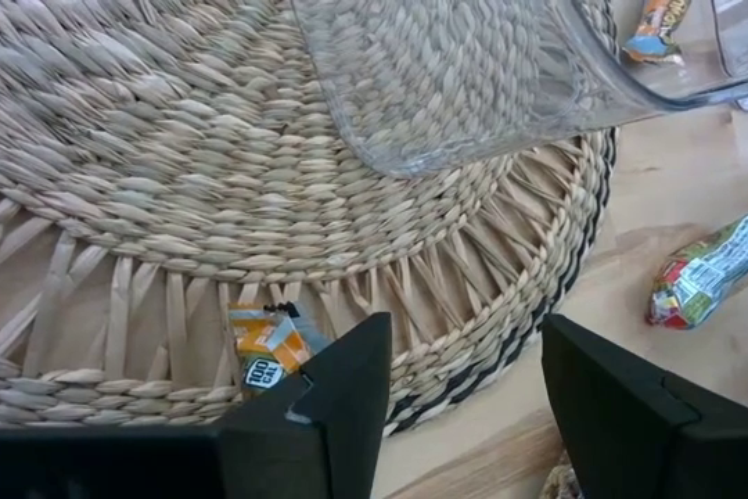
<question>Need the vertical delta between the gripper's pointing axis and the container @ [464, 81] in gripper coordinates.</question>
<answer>up: 6 centimetres</answer>
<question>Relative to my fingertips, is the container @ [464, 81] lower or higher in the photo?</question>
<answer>higher</answer>
